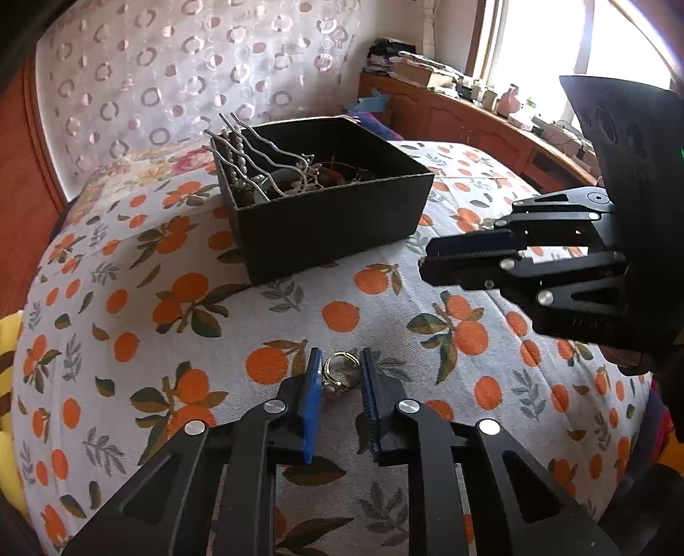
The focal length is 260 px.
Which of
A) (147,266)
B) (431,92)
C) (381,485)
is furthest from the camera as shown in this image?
(431,92)

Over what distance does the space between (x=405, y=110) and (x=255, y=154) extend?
1.756 m

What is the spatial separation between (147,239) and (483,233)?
0.806ft

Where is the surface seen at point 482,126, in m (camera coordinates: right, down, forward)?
(0.750, -0.881, 1.056)

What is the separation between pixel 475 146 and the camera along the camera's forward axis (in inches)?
45.45

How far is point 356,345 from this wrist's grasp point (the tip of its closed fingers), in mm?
13

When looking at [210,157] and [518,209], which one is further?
[210,157]

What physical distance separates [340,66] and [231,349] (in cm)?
223.5

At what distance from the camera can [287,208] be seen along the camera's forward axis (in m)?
0.123

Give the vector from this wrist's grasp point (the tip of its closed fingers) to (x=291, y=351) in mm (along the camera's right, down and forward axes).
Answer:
(-26, -3, 3)

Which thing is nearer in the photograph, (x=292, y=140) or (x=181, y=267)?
(x=181, y=267)

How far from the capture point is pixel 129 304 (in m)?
0.136

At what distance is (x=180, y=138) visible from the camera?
1386 millimetres

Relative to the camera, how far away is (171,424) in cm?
9.9

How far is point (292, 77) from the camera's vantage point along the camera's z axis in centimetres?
143.0

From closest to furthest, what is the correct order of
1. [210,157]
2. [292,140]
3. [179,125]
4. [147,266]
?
[147,266] < [292,140] < [210,157] < [179,125]

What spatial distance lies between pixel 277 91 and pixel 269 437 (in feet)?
6.965

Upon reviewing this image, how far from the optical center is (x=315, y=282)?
0.532ft

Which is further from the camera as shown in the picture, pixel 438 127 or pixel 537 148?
pixel 438 127

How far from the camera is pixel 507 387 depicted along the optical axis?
128 millimetres

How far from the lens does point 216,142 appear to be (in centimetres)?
17.1

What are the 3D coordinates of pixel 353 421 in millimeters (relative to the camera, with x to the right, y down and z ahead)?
(5, 62, 114)

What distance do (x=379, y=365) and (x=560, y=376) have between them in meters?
0.139

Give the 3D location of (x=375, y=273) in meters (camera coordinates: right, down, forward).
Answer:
(0.022, -0.012, 0.171)

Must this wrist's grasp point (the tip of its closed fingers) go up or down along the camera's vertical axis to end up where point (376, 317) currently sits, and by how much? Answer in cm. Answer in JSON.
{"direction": "up", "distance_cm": 1.9}

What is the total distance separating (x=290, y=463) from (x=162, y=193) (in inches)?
10.87

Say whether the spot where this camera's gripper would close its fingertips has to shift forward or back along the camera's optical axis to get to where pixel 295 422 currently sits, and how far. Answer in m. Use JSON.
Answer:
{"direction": "back", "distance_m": 0.057}
